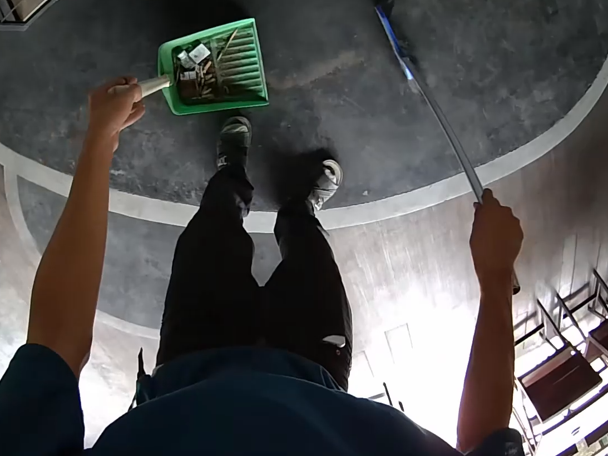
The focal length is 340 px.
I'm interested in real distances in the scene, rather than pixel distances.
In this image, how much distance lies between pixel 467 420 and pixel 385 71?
3.513 feet

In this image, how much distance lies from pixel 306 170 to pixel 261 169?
154mm

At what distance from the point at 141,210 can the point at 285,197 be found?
0.563 metres

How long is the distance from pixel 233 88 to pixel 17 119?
911 mm

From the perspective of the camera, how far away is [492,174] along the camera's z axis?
1.249 metres

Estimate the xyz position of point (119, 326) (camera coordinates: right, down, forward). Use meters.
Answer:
(-1.065, 0.554, 1.723)

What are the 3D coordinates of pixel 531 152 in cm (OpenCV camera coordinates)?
(100.6, -35.9, 124.3)

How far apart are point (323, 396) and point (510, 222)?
12.40 inches

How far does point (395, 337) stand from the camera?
2065 millimetres

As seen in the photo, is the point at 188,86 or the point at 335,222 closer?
the point at 188,86

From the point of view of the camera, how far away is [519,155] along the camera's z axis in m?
1.245

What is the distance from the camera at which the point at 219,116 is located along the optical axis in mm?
1128

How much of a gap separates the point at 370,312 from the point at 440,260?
509 mm

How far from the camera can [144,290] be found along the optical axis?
161.3cm

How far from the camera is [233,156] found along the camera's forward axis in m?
1.124

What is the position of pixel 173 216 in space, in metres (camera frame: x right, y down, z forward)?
(-0.489, -0.049, 1.237)

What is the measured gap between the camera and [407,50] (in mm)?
1042

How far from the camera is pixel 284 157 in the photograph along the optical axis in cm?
117.5

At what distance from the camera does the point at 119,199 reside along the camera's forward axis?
3.957ft
